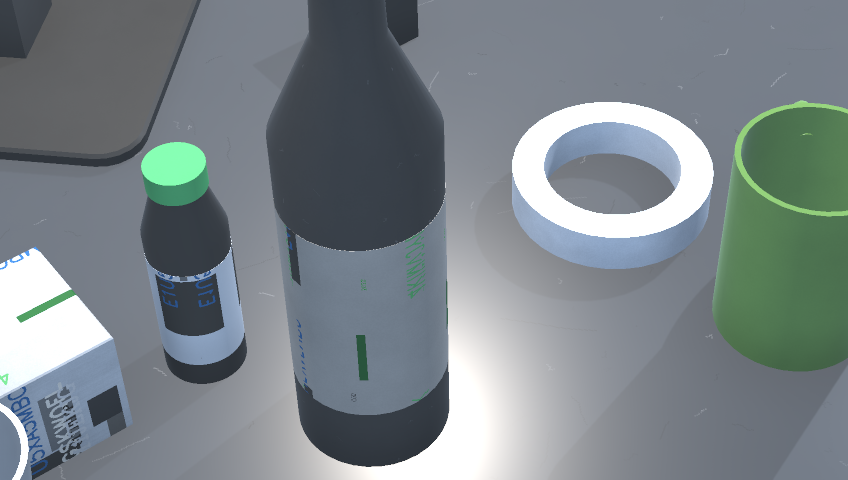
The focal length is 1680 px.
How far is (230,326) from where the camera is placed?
0.842 m

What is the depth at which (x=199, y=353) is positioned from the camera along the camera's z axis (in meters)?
0.844

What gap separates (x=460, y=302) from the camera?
897 millimetres

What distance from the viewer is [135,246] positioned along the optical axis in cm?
93.2

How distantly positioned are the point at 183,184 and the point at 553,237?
0.229 meters

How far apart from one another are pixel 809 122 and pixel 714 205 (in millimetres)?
115

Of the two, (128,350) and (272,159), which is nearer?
(272,159)

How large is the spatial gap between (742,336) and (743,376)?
0.80 inches

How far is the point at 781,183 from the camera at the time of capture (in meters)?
0.870

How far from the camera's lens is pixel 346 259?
2.358ft

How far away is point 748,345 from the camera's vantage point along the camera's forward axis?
0.858m

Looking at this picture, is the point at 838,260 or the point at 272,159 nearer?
the point at 272,159

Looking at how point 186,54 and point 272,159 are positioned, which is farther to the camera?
point 186,54

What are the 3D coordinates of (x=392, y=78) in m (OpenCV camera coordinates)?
(-0.013, -0.065, 0.680)

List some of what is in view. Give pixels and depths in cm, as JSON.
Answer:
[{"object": "mug", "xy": [784, 244], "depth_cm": 79.9}]

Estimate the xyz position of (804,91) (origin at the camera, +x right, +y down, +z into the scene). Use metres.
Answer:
(0.229, -0.089, 1.012)

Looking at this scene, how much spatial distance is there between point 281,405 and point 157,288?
0.089 meters

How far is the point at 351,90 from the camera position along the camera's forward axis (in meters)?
0.674
